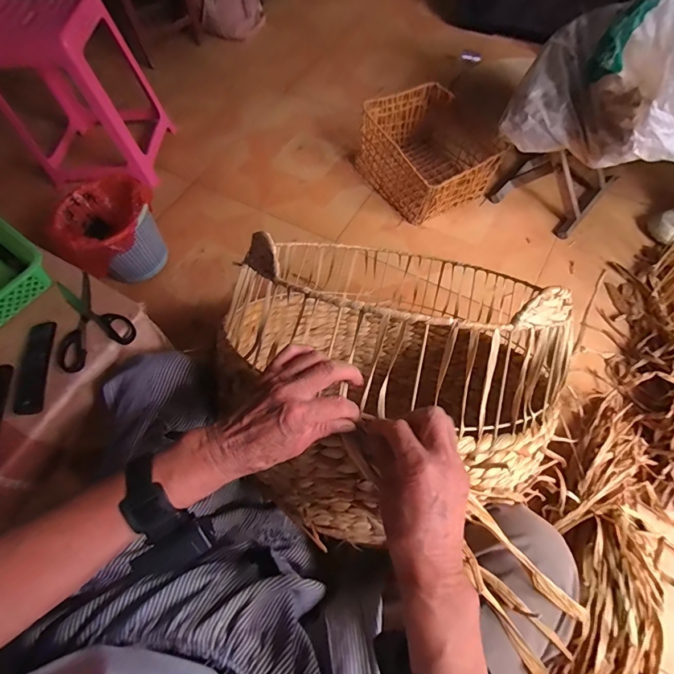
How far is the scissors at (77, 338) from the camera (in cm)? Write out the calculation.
Edges: (82, 272), (82, 368)
Actual size parallel to the image plane ≈ 15.7 cm
Size in pixels = 368 - 272 = 96 px
Focal length ≈ 380 px
Depth = focal length * actual size / size in pixels = 380 * 15.7 / 96 = 62.1 cm
